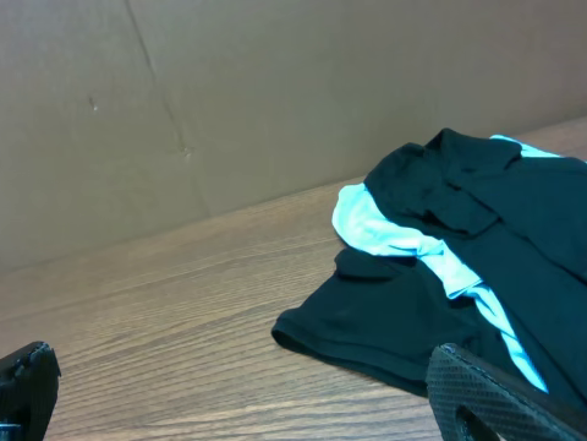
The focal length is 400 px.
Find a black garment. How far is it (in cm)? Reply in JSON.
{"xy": [369, 325], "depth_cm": 32.9}
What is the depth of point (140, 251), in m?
0.618
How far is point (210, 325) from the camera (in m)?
0.408
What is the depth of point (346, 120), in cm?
57.4
